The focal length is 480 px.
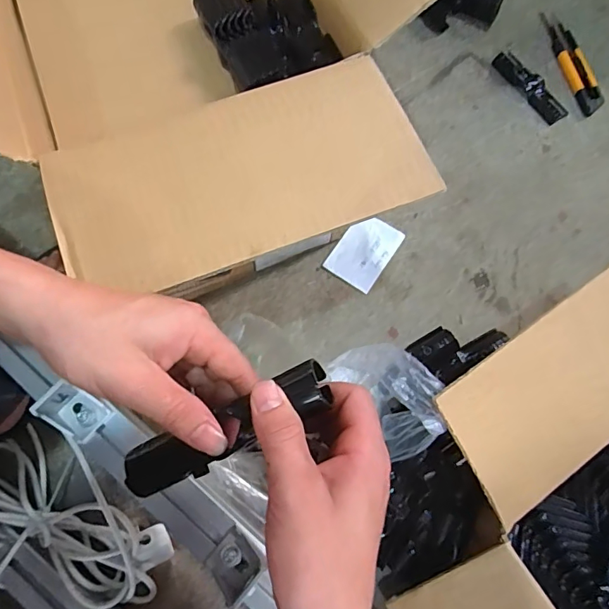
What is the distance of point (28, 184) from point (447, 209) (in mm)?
579

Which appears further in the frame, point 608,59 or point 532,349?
point 608,59

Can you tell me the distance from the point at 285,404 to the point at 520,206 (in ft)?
1.718

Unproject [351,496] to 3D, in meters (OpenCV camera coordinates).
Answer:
(0.023, 0.094, 0.234)

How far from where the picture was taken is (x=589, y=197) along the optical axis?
0.640 meters

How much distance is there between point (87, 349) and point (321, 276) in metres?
0.399

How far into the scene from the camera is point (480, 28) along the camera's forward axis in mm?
719

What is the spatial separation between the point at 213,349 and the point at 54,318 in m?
0.083

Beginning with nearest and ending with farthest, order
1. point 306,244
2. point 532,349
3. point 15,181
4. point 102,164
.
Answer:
point 102,164
point 532,349
point 306,244
point 15,181

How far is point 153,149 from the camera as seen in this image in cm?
35.9

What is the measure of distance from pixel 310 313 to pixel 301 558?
39.1 centimetres

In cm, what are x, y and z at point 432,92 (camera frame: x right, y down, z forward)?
(18.6, -31.0, 69.7)

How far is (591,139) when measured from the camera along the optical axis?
2.177 feet

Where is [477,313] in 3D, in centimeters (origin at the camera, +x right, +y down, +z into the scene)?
(21.4, 1.1, 59.4)

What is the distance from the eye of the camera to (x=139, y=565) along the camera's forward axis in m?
0.478

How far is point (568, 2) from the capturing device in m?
0.732

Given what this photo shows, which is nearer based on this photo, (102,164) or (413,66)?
(102,164)

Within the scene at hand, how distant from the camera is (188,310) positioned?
27.0 cm

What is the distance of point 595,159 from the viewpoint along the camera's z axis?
65.5cm

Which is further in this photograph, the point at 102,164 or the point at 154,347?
the point at 102,164

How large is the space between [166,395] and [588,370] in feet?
1.138

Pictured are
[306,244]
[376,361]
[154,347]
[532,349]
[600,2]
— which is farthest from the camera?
[600,2]

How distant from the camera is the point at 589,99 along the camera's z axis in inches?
26.48
